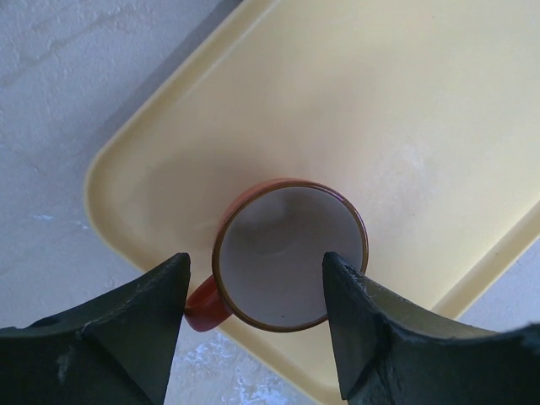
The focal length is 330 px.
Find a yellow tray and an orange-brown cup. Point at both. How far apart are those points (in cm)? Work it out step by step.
Yellow tray: pixel (402, 105), depth ≈ 18.5 cm
Orange-brown cup: pixel (278, 229), depth ≈ 14.6 cm
Offset in the image plane ≈ 9.8 cm
Depth offset = 18.5 − 14.6 = 3.9 cm
Straight-line distance = √(offset in the image plane² + depth offset²) = √(9.8² + 3.9²) = 10.5 cm
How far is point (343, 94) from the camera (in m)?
0.177
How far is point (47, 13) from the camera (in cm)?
14.6
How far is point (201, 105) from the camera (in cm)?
16.4
